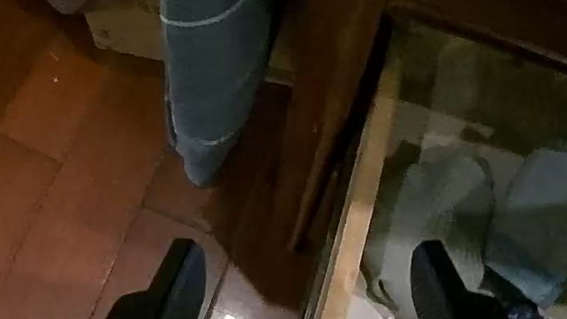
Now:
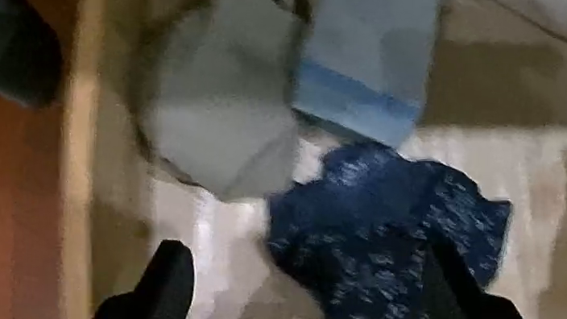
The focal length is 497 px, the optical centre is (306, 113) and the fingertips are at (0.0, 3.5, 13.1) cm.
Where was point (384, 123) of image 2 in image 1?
[539, 288]
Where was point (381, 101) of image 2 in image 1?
[541, 270]
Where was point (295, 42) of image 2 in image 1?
[491, 211]
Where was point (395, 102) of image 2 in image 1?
[550, 274]
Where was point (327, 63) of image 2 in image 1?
[511, 232]
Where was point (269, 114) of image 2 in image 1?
[469, 266]
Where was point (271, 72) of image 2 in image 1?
[474, 231]
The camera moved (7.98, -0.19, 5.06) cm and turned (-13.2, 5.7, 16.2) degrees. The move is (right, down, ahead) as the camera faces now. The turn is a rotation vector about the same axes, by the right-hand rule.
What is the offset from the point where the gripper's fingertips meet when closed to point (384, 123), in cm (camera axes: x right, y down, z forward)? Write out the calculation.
Match in image 1: (539, 288)
Lens distortion: too large to triangulate
Depth ≈ 19.6 cm
Right of the camera = (x − centre x) × depth / focal length = (384 − 306) × 19.6 / 497 = 3.1 cm
Down from the camera = (y − centre y) × depth / focal length = (123 − 113) × 19.6 / 497 = 0.4 cm
From the fingertips = (right, down, depth) − fingertips = (3.1, 0.4, 19.6) − (0.0, 3.5, 13.1) = (3.1, -3.1, 6.5) cm
Would closing now pinch that exact spot? no
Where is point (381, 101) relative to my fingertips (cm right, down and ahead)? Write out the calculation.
Match in image 1: (541, 270)
Lens distortion: too large to triangulate
Depth ≈ 19.6 cm
Right of the camera = (x − centre x) × depth / focal length = (381 − 306) × 19.6 / 497 = 3.0 cm
Down from the camera = (y − centre y) × depth / focal length = (101 − 113) × 19.6 / 497 = -0.5 cm
From the fingertips = (right, down, depth) − fingertips = (3.0, -0.5, 19.6) − (0.0, 3.5, 13.1) = (3.0, -4.0, 6.5) cm
Would closing now pinch that exact spot? no
